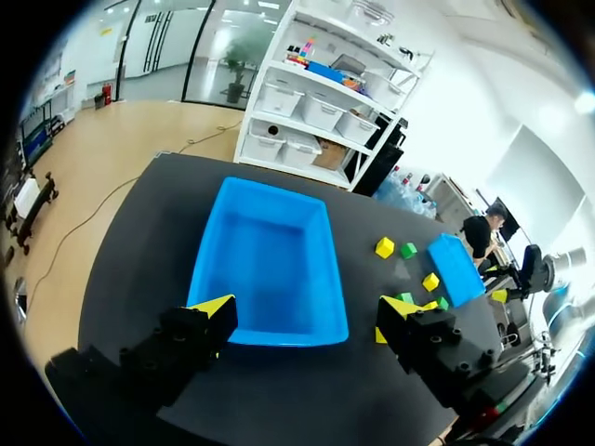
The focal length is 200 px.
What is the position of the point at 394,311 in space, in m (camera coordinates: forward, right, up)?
(0.088, 0.046, -0.044)

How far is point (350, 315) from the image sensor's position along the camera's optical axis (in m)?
0.291

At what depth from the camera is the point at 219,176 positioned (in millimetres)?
379

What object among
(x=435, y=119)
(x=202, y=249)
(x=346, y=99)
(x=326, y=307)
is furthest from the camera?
(x=435, y=119)

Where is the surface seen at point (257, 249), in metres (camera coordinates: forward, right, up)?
(0.299, -0.078, -0.035)

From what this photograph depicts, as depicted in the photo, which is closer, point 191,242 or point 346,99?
point 191,242

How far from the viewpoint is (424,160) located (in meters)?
2.306

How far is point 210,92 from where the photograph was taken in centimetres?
220.2

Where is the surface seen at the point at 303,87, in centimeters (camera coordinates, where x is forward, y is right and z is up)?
(149.1, -3.0, 130.1)

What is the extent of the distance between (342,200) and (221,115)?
8.393 ft

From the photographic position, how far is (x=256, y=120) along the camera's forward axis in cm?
138.9

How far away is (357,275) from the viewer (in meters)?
0.354

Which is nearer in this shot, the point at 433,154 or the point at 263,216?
the point at 263,216

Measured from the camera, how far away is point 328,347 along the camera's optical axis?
240 millimetres

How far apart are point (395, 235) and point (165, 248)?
0.533 metres

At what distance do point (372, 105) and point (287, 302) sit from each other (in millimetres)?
1571

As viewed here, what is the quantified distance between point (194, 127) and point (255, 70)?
1303 mm

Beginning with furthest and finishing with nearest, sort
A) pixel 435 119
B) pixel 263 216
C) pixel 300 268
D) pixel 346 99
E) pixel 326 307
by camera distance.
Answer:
pixel 435 119, pixel 346 99, pixel 263 216, pixel 300 268, pixel 326 307

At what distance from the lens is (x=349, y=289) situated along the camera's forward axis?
0.325 m

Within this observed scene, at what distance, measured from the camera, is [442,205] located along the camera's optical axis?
8.755ft

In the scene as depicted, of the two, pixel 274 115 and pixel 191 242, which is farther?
pixel 274 115

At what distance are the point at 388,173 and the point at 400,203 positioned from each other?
362 mm

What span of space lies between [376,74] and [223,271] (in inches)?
64.69
